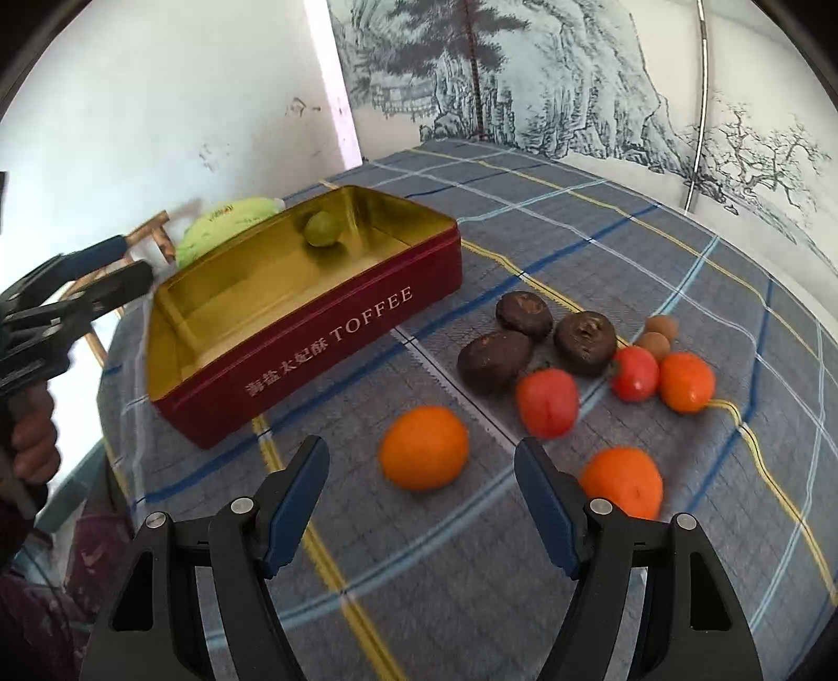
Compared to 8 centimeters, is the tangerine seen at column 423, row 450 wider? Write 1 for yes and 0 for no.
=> 0
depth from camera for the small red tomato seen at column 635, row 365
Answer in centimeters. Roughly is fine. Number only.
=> 14
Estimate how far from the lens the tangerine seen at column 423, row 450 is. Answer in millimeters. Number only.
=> 128
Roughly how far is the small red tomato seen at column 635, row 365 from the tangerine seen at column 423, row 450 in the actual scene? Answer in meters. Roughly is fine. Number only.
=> 0.12
